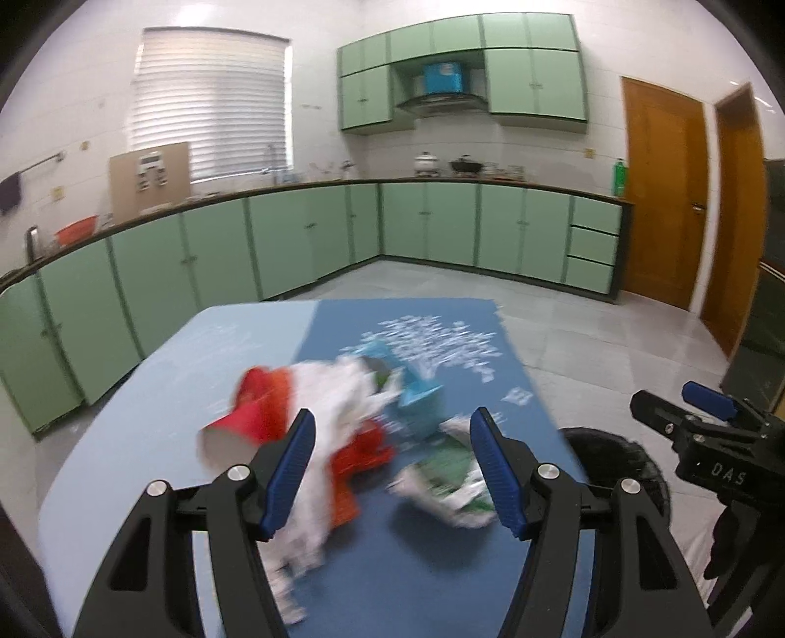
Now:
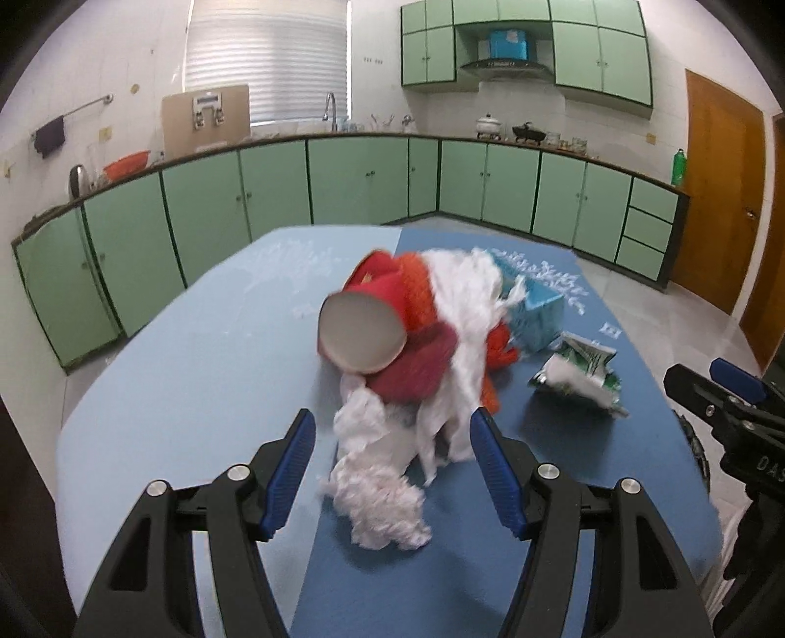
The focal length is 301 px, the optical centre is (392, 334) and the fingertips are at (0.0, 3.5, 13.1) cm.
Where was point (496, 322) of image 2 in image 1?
[346, 440]
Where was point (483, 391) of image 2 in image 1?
[332, 510]
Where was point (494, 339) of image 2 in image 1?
[347, 456]
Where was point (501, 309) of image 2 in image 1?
[354, 425]
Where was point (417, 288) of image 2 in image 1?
[279, 410]
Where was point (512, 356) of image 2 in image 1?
[386, 455]
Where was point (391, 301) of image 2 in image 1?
[254, 430]
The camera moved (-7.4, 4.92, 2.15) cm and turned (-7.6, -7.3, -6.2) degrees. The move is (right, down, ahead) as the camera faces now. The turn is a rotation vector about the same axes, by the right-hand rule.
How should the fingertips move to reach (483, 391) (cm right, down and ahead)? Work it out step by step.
Match in image 1: (332, 510)
Lens distortion: too large to triangulate
Depth by eye ≈ 16.2 cm
Right of the camera ≈ 5.1 cm
Down from the camera ≈ 3.2 cm
Offset = (right, down, depth) − fingertips = (5.1, 3.2, 16.2) − (0.0, 3.5, 13.1) = (5.1, -0.3, 3.1) cm
Between the fingers? no
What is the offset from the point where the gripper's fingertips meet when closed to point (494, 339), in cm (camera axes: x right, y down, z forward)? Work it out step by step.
Match in image 1: (347, 456)
Lens distortion: small
With the camera's turn undone = (347, 456) rotated by (7.6, 7.3, 6.2) degrees = (377, 407)
Disparity in x = 377 − 494 = -117 px
Pixels from centre = 377 − 392 = -15 px
Depth = (focal length × move right − pixels from centre × move ahead) / disparity = (301 × (-7.4) − (-15) × 2.15) / (-117) = (-2227.4 − (-32.25)) / (-117) = -2195.15 / (-117) = 18.8 cm
Right of the camera ≈ 6.7 cm
Down from the camera ≈ 0.4 cm
Offset = (right, down, depth) − fingertips = (6.7, 0.4, 18.8) − (0.0, 3.5, 13.1) = (6.7, -3.1, 5.7) cm
Between the fingers? no
